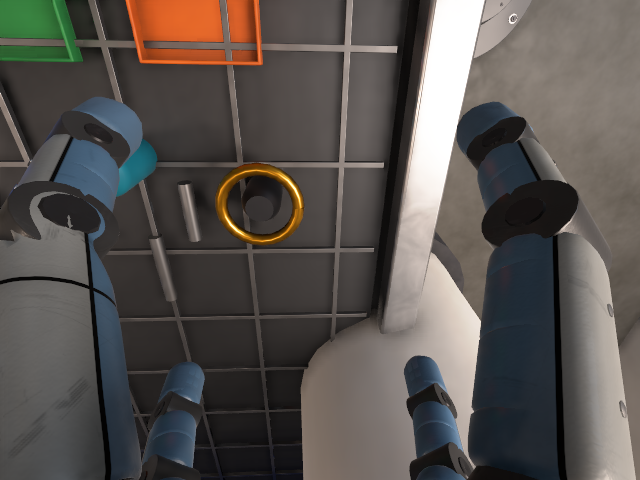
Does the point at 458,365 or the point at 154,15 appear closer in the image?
the point at 154,15

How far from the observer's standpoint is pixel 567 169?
4.272 ft

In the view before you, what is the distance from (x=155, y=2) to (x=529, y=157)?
432 mm

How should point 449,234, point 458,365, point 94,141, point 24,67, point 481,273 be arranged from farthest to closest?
point 481,273 → point 449,234 → point 458,365 → point 24,67 → point 94,141

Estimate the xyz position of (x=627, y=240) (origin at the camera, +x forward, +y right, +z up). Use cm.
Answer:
(148.9, 143.6, -0.2)

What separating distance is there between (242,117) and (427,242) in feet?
1.03

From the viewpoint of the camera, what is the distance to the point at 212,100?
406 millimetres

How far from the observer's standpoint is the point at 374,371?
1.680 ft

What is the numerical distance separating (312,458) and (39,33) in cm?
67.3

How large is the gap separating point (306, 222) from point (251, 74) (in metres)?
0.21

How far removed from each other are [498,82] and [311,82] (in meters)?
1.03

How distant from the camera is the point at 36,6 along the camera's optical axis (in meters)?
0.35

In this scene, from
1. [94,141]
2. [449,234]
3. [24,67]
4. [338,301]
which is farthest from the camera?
[449,234]

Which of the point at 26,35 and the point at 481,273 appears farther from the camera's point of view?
the point at 481,273

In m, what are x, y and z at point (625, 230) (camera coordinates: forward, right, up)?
(1.461, 1.399, 0.044)

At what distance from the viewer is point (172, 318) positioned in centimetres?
56.9

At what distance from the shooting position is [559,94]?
1158 millimetres

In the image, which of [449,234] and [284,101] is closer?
[284,101]

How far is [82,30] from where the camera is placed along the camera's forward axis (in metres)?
0.36

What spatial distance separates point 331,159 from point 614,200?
156.8 centimetres

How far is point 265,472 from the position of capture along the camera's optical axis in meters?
0.85

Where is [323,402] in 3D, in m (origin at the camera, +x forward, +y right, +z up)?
(0.541, 0.006, -0.276)

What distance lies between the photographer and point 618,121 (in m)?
1.22
